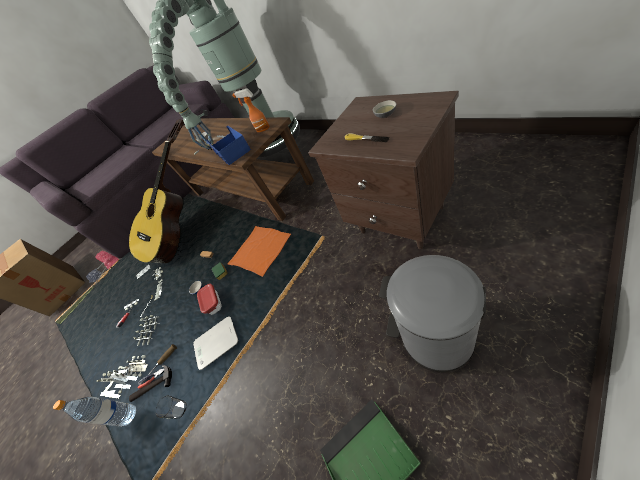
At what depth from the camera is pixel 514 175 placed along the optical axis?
131.1 cm

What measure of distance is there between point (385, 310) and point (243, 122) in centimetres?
141.8

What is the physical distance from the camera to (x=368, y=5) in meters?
1.39

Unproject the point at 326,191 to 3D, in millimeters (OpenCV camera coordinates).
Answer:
(42, -314, 1743)

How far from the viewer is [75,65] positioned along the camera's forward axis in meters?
2.24

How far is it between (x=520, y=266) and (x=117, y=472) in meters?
1.83

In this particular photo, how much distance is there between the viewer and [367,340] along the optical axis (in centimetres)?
107.8

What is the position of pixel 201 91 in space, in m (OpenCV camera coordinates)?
(-1.009, -1.264, 2.289)

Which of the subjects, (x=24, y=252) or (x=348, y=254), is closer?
(x=348, y=254)

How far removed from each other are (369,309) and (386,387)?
0.990ft

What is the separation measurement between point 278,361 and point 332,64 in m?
1.79

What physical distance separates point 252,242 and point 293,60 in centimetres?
132.0

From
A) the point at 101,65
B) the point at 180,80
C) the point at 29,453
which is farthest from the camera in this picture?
the point at 180,80

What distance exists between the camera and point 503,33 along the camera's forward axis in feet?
3.92

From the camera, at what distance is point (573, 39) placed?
1093 mm

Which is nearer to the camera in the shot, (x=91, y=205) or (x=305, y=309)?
(x=305, y=309)

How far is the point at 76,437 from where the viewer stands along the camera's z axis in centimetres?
127.7

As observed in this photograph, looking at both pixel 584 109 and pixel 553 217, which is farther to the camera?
pixel 584 109

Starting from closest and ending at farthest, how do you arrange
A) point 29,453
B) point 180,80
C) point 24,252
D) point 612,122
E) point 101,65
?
point 612,122 → point 29,453 → point 24,252 → point 101,65 → point 180,80

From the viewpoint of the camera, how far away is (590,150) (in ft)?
4.10

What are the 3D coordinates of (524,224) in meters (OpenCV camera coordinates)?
(0.869, -0.066, 1.143)

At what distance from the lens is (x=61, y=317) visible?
75.12 inches

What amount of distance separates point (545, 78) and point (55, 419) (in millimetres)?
2925
